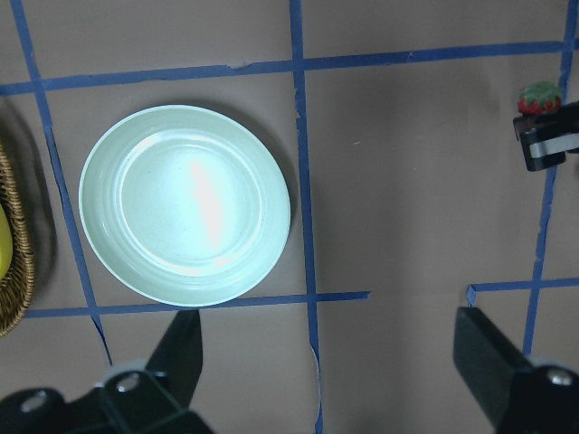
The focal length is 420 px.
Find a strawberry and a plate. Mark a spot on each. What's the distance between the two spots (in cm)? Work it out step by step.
Strawberry: at (539, 99), depth ≈ 32.1 cm
Plate: at (184, 199), depth ≈ 41.1 cm
Offset in the image plane ≈ 30.3 cm
Depth offset = 41.1 - 32.1 = 9.0 cm
Total distance = sqrt(offset in the image plane^2 + depth offset^2) = sqrt(30.3^2 + 9.0^2) = 31.6 cm
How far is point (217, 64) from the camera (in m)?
0.376
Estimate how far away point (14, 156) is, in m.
0.405
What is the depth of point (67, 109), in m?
0.390
